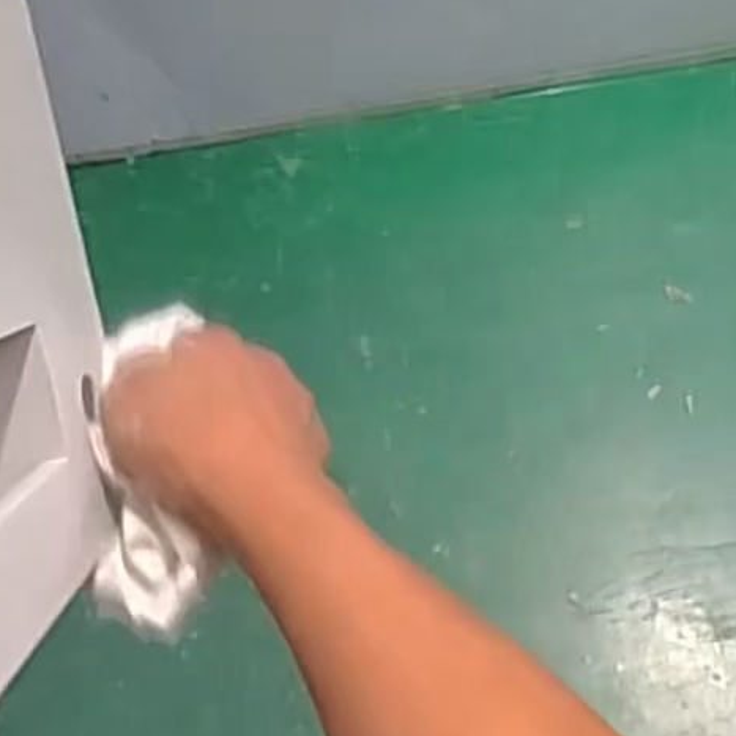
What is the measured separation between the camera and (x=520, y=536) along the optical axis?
1.087 metres

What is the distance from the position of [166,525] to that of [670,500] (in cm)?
75.8

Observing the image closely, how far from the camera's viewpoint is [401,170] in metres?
1.362

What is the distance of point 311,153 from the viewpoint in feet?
4.522

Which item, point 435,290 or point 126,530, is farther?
point 435,290

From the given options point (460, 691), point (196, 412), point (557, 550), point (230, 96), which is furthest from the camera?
point (230, 96)

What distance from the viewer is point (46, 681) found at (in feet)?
3.591

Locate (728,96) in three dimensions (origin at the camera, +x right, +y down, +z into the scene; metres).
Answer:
(0.461, -0.348, 1.349)

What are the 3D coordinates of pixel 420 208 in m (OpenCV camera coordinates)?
(0.066, -0.193, 1.336)

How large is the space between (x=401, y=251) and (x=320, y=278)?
100 millimetres

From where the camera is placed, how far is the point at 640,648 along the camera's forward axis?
103.7 cm

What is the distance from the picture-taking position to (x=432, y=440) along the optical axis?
1152mm

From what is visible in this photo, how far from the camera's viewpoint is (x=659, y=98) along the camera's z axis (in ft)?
4.489

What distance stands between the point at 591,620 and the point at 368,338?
397 mm

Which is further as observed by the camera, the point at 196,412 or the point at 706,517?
the point at 706,517

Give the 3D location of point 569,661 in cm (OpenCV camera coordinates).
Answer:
(19.3, 27.9, 103.4)

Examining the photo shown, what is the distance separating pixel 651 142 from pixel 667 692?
2.245ft

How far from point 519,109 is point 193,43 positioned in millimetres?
397

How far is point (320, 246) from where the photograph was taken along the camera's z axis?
131.4 centimetres

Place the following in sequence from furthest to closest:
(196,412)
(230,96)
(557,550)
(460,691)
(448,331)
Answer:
(230,96)
(448,331)
(557,550)
(196,412)
(460,691)

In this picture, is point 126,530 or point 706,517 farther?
point 706,517

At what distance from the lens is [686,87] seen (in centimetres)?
137.0

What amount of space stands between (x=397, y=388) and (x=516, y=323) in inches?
6.21
